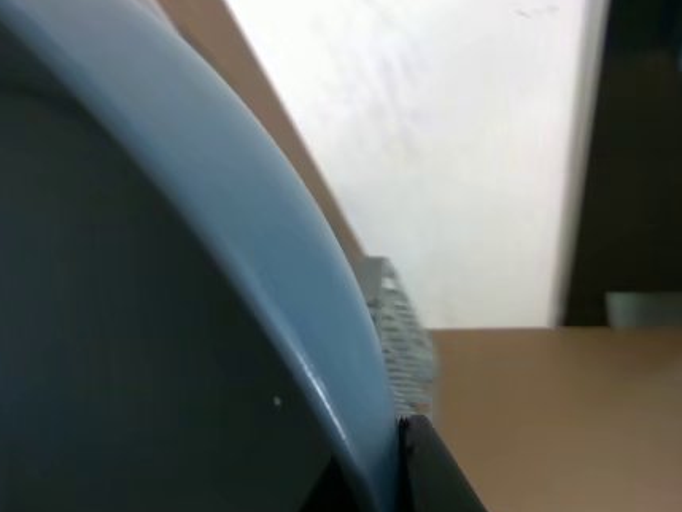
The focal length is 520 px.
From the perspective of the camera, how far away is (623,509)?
97.0 centimetres

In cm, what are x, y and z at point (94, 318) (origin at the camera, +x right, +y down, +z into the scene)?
(-6.4, 1.6, 14.0)

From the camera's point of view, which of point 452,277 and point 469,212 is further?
point 452,277

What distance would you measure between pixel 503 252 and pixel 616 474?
0.534 metres

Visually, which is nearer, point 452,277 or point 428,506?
point 428,506

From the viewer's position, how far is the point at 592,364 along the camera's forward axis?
3.672 feet

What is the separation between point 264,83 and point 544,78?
0.325 m

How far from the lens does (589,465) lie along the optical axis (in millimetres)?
1027

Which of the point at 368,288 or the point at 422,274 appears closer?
the point at 368,288

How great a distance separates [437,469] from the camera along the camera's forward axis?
2.69 inches

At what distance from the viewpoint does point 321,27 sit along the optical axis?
55.2 cm

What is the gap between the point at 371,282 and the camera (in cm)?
71.9

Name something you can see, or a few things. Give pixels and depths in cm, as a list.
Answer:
- plate (81, 288): 13.8 cm

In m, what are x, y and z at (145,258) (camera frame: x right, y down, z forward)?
(-0.046, 0.001, 0.126)

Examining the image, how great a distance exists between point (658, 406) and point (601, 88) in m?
0.762

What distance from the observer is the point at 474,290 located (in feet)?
3.481

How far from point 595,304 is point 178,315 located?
46.38 inches

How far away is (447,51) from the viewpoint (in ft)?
1.826
